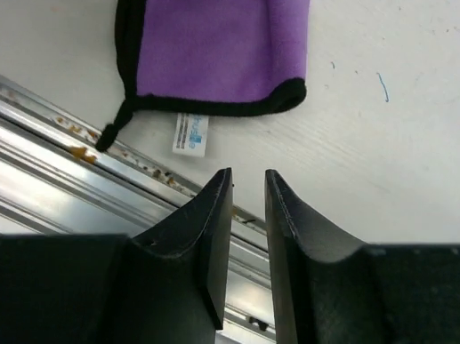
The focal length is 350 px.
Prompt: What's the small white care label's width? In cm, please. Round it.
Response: 2

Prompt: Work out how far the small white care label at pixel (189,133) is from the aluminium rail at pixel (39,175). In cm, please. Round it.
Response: 10

